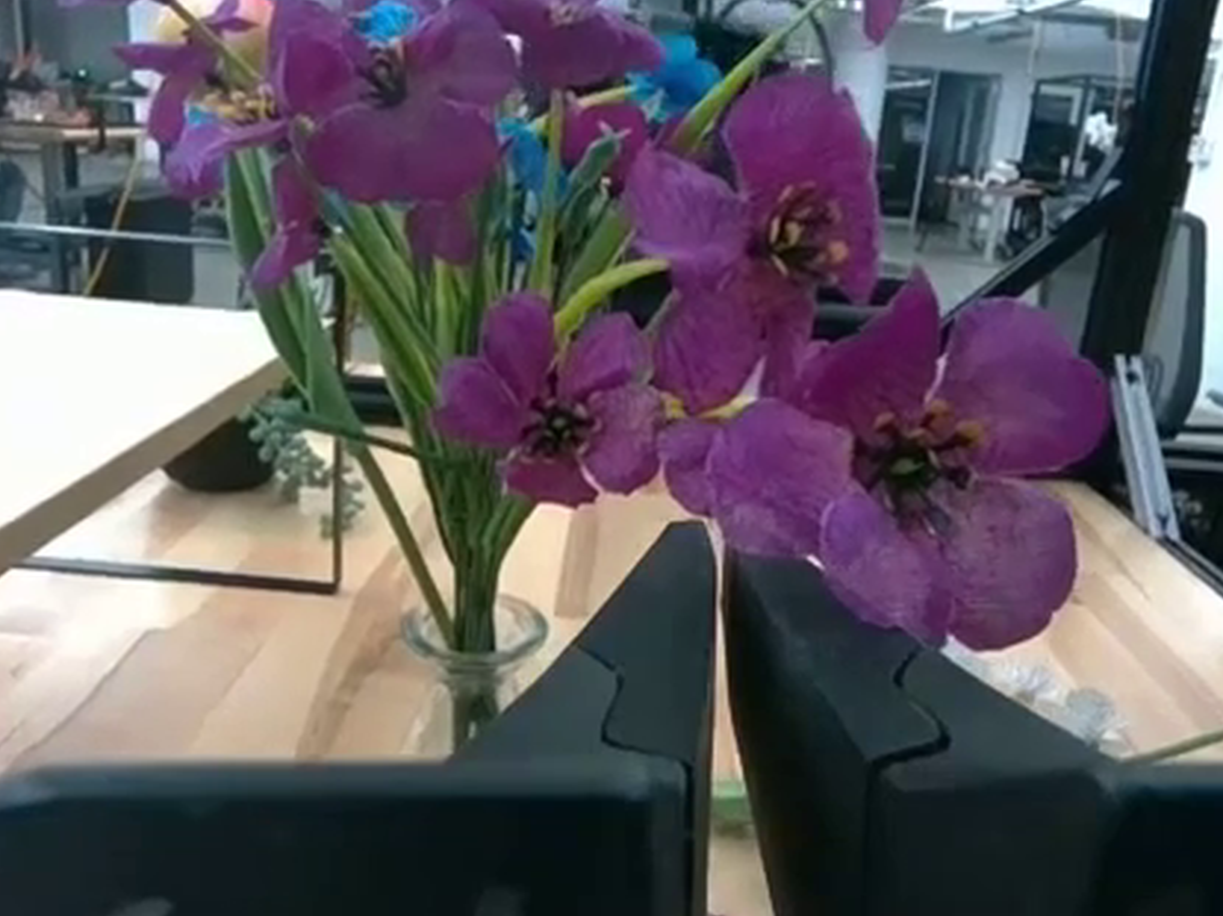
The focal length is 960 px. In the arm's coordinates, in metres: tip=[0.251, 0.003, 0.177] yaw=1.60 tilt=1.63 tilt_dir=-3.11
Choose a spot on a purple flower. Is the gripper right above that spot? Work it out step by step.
Purple flower: at (773, 240)
Where the gripper would land: (721, 562)
Error right in the image ≈ 0.001 m
Error up in the image ≈ 0.001 m
Image right, in the arm's axes = (cos(yaw), sin(yaw)) = (cos(1.60), sin(1.60)) = (-0.029, 1.000)
Image up, in the arm's axes = (-sin(yaw), cos(yaw)) = (-1.000, -0.029)
Move = error right × image right + error up × image up = 0.001 × (-0.029, 1.000) + 0.001 × (-1.000, -0.029) = (-0.001, 0.001) m
New position = tip + move = (0.251, 0.003) + (-0.001, 0.001) = (0.250, 0.004) m
Length of the move = √((-0.001)² + 0.001²) = 0.001 m
Lined up (within 0.02 m)? 0.001 < 0.02, so yes
